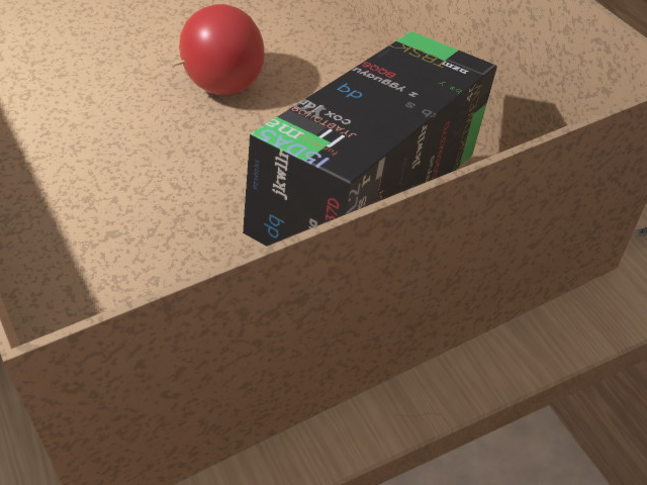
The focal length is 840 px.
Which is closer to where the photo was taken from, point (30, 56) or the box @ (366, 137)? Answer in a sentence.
Point (30, 56) and the box @ (366, 137) differ in depth, and the closer of them is the box @ (366, 137).
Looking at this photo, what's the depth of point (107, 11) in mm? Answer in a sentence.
The distance from the camera to point (107, 11) is 802 millimetres.
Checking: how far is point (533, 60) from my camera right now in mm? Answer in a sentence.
The depth of point (533, 60) is 597 millimetres.
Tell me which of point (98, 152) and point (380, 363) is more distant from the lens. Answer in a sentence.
Of point (98, 152) and point (380, 363), the more distant from the viewpoint is point (98, 152).
